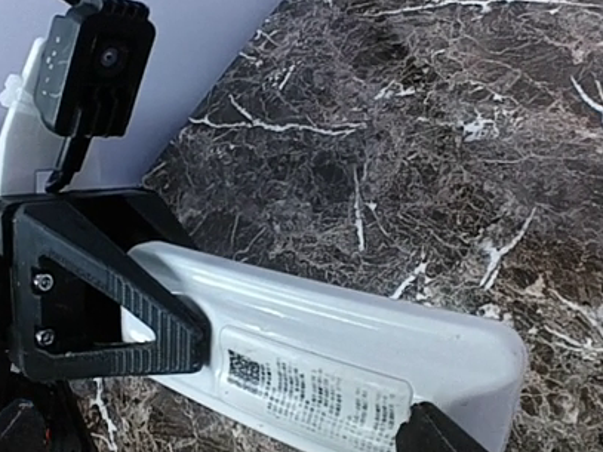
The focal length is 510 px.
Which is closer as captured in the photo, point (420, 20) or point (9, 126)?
point (9, 126)

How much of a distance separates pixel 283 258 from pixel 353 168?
0.104m

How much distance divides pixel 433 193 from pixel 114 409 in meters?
0.374

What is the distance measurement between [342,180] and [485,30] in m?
0.205

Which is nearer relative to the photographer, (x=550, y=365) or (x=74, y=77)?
(x=74, y=77)

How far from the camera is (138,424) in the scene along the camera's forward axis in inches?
17.85

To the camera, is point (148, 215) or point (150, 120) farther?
point (150, 120)

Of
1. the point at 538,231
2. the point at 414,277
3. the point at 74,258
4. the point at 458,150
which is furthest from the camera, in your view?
the point at 458,150

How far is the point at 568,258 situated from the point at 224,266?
268mm

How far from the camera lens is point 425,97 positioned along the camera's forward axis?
0.457 meters

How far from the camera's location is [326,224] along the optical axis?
0.454 meters

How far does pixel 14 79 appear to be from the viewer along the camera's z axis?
16.6 centimetres

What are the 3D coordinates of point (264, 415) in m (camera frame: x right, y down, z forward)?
(-0.009, 0.052, 0.132)

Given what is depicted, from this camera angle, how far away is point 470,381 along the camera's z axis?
0.104 meters

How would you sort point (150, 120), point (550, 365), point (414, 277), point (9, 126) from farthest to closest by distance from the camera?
point (150, 120), point (414, 277), point (550, 365), point (9, 126)

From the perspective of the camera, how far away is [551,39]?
0.402m

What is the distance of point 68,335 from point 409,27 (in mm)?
474

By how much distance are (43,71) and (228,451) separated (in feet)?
1.098

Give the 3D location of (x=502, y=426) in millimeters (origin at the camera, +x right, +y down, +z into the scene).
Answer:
(47, 46, 105)

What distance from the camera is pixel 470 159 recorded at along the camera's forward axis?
0.400 meters

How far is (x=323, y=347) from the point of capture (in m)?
0.121

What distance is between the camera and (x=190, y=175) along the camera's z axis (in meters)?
0.608

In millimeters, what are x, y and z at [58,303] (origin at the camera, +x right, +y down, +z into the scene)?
(-84, 28, 162)
